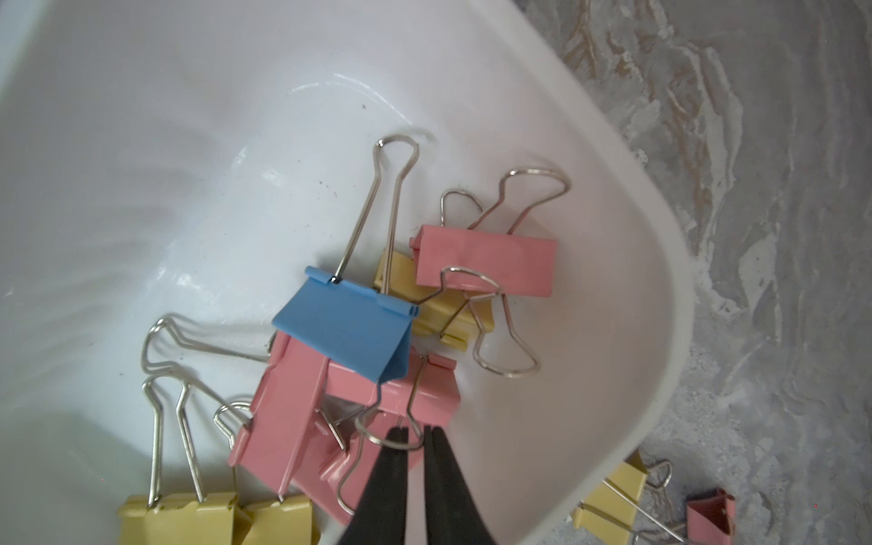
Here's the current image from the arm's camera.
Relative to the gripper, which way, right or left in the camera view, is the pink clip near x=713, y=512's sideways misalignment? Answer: Right.
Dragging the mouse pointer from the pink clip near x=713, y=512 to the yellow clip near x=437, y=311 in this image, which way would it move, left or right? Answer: Left.
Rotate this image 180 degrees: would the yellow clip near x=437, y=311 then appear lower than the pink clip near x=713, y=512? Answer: Yes.
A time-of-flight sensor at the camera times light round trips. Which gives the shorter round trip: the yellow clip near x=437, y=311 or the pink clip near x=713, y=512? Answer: The yellow clip.
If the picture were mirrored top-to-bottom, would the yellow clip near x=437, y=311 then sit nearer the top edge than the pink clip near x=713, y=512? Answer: No.
